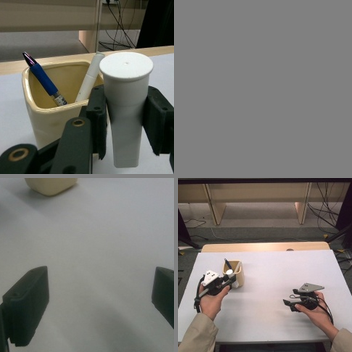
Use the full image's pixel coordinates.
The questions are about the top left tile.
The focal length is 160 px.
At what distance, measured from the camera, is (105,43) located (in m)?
2.196

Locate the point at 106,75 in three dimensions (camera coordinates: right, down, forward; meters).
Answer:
(0.010, -0.006, 0.079)

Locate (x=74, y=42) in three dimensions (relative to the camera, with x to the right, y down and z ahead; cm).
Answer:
(-16.7, -62.2, 224.5)

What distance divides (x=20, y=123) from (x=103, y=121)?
0.740ft

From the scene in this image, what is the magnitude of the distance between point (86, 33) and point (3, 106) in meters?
1.803

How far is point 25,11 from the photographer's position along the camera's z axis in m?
1.449

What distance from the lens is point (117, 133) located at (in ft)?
0.328

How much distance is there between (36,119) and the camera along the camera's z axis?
0.143 m

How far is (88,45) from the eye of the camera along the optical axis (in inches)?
78.00

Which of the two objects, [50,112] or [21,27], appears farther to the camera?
[21,27]

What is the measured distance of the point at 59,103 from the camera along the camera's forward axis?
7.67 inches

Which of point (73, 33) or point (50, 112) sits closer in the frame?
point (50, 112)

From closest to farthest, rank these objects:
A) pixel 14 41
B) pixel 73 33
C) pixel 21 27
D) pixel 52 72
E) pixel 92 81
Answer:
pixel 92 81, pixel 52 72, pixel 21 27, pixel 14 41, pixel 73 33

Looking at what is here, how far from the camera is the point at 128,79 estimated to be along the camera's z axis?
73 millimetres

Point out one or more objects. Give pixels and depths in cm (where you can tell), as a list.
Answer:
- cream pen cup (47, 108)
- white pen (90, 77): 17.9 cm
- round cap (125, 105): 8.4 cm
- blue pen (43, 79): 18.4 cm

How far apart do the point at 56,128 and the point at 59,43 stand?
2.138 metres

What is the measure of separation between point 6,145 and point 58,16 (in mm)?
1508

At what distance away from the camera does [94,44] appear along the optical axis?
1810 millimetres
